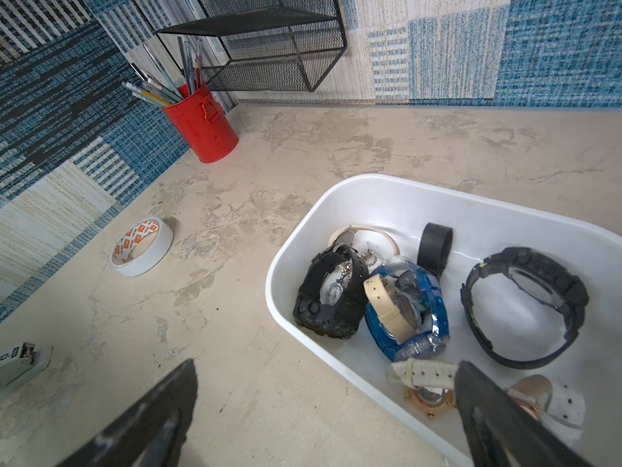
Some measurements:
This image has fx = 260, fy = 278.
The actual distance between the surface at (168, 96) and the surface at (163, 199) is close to 17.7 centimeters.
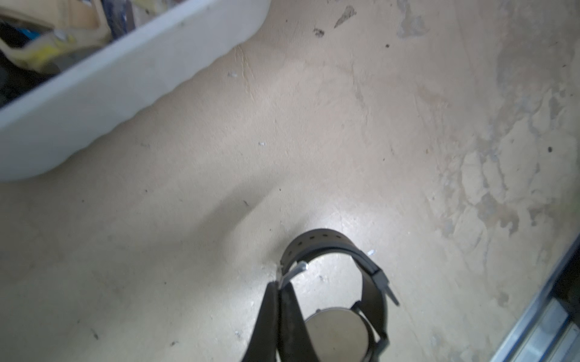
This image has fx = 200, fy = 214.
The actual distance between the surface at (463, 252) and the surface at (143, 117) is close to 27.0 centimeters.
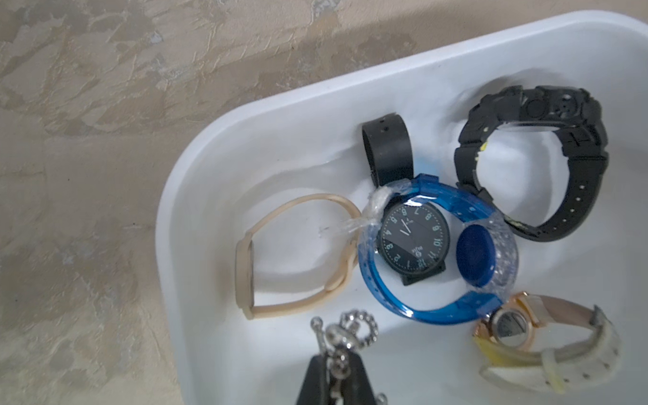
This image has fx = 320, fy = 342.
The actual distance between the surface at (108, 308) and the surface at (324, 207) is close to 13.0 centimeters.
